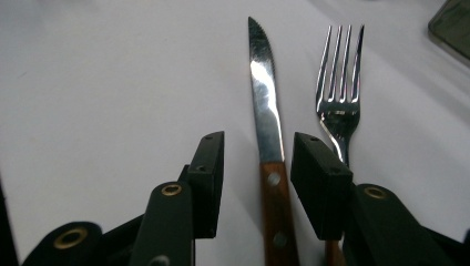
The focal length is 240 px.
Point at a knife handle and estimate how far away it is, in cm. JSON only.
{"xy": [281, 212], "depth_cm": 11.4}
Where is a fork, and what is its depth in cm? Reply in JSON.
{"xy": [338, 108], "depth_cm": 13.6}
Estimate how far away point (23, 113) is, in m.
0.16
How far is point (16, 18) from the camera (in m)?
0.20
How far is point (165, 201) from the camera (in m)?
0.06
